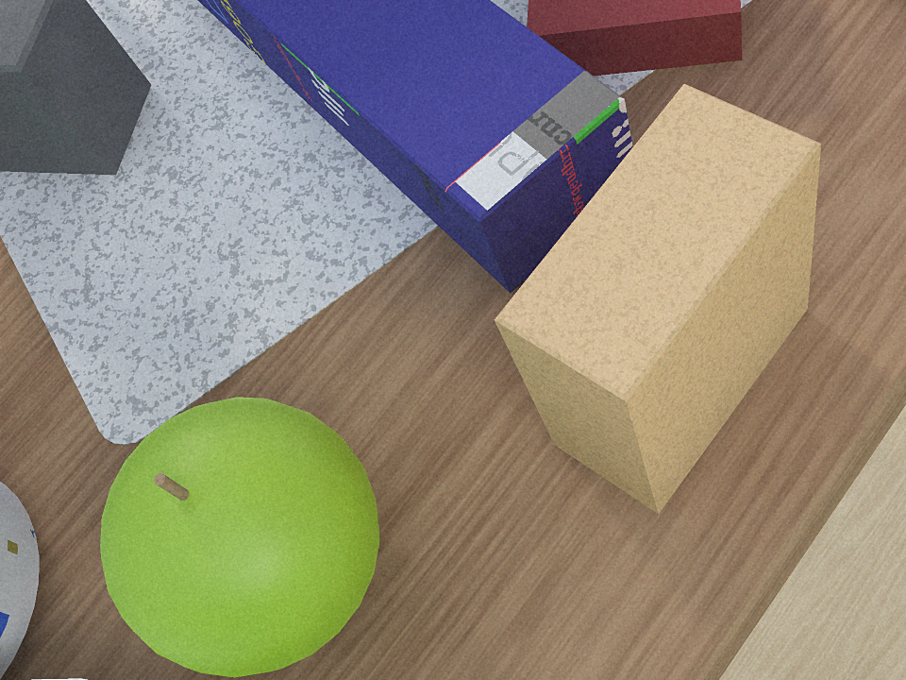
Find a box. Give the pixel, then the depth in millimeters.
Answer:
[669,293], 197 millimeters

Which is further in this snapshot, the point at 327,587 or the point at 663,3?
the point at 663,3

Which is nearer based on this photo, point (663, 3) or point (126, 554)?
point (126, 554)

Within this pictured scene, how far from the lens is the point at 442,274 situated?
0.296 meters

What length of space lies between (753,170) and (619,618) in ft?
0.348

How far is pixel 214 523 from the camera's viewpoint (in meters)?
0.215

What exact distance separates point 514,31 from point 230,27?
12.1cm

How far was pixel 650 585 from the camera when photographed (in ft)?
0.801

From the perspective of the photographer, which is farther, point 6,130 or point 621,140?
point 6,130

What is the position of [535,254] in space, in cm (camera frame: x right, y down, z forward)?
(2.2, -2.3, 28.2)

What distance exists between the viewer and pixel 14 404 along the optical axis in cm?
31.4

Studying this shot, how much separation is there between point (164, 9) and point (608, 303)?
0.804 ft

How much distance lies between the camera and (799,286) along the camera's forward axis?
9.68 inches

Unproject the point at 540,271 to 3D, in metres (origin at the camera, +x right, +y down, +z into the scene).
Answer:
(0.017, -0.013, 0.206)

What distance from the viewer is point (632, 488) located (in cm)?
24.6

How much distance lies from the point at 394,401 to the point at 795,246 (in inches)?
4.38

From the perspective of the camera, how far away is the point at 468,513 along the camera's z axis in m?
0.263

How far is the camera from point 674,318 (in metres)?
0.194
